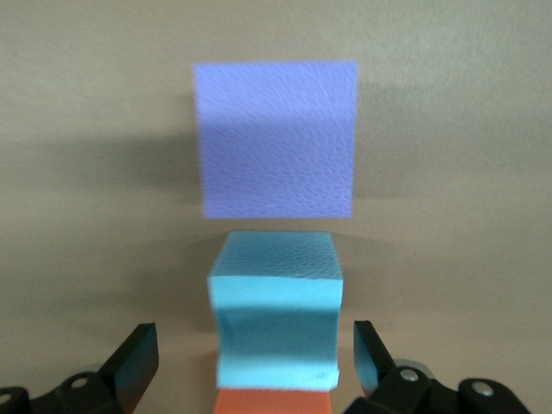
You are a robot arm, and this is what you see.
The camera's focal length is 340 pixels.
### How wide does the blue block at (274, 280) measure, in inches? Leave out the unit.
2.2

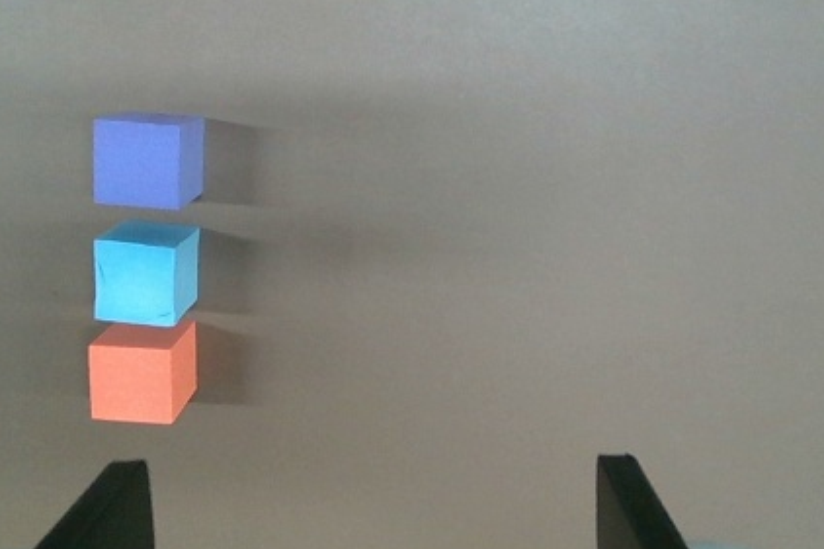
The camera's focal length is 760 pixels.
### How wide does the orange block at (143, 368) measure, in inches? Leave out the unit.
3.1

